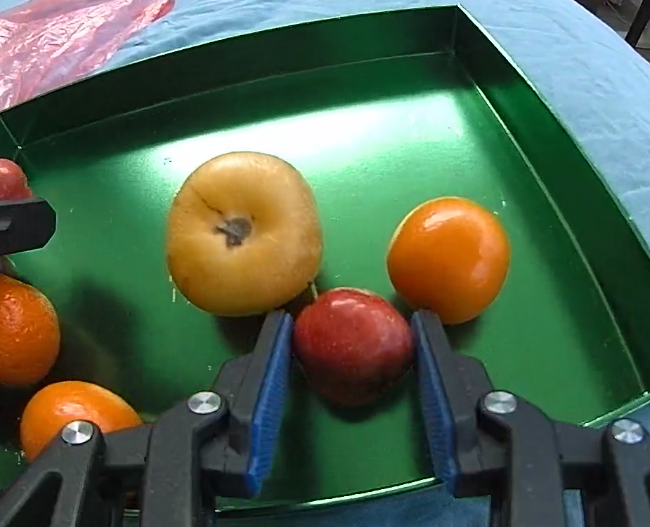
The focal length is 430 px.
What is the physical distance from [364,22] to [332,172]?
0.097 meters

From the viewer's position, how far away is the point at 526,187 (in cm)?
16.7

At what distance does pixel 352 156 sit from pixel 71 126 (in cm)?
18.2

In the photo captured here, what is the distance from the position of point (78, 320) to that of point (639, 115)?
0.289 metres

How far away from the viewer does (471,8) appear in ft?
0.881

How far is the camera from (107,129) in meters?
0.225

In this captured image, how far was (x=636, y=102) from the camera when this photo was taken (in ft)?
0.608

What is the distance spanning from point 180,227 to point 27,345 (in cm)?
7.2

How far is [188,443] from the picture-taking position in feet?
0.233

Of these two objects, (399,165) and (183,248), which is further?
(399,165)

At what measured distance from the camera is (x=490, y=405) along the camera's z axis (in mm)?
77

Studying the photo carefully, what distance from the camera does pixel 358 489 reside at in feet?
0.378

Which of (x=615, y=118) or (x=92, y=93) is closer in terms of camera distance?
(x=615, y=118)

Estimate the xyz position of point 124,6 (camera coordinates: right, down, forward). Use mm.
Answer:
(-202, -243, 335)

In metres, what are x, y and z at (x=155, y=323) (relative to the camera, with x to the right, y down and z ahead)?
(-0.063, 0.023, 0.153)

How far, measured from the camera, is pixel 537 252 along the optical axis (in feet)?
0.491

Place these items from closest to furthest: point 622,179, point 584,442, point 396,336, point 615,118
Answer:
point 584,442 → point 396,336 → point 622,179 → point 615,118

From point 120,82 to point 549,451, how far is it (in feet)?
0.843

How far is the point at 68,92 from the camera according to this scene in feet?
0.693

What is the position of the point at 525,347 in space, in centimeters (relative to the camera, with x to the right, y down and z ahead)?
(6.6, 3.0, 13.2)

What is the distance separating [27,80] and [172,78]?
0.462ft

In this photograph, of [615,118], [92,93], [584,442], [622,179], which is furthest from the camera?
[92,93]

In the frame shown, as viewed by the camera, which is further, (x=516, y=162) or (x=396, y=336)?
(x=516, y=162)
